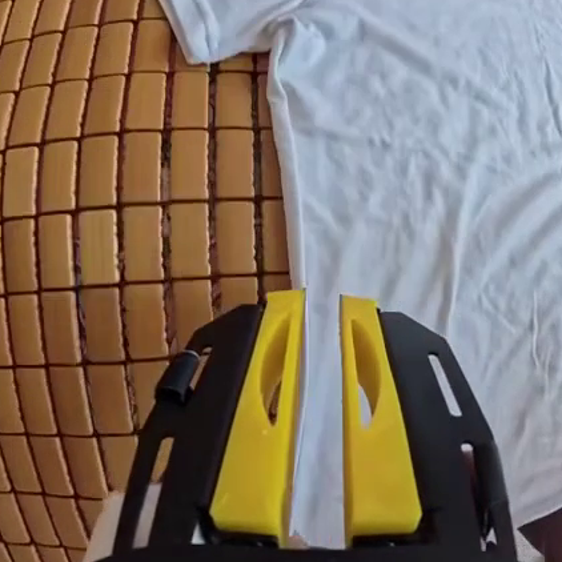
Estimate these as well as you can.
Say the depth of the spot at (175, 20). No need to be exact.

It's 18 cm away.

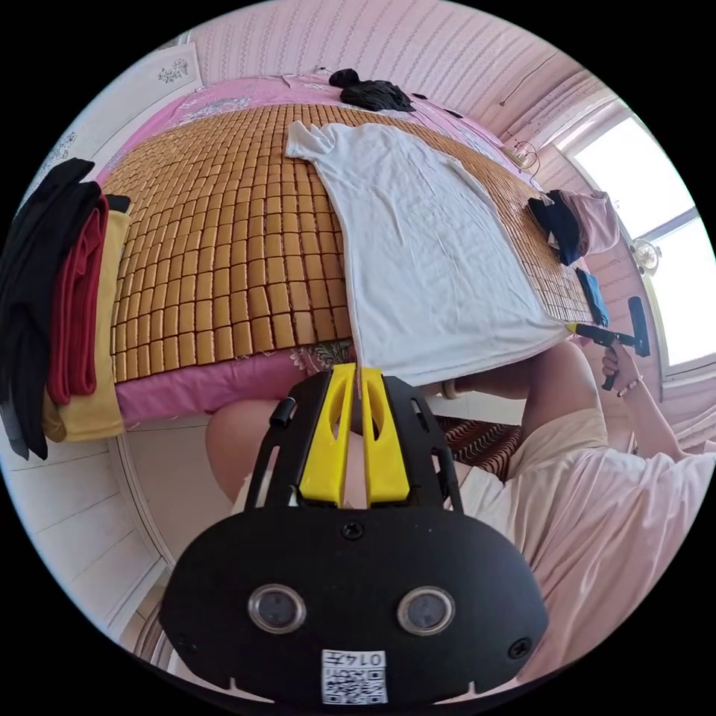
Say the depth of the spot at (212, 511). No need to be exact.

It's 52 cm away.

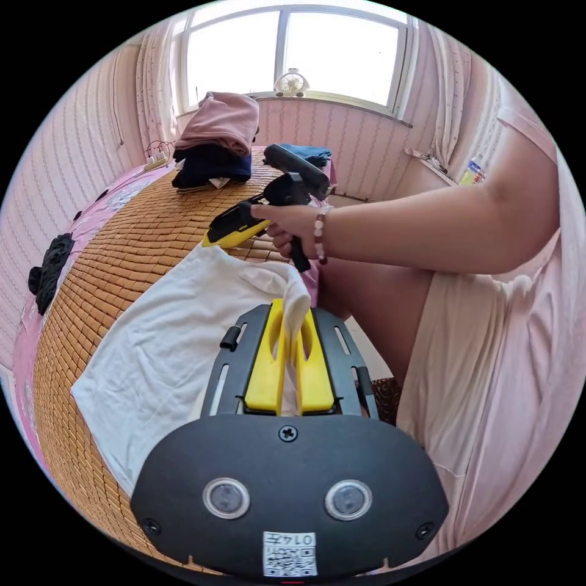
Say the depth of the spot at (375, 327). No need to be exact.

It's 22 cm away.

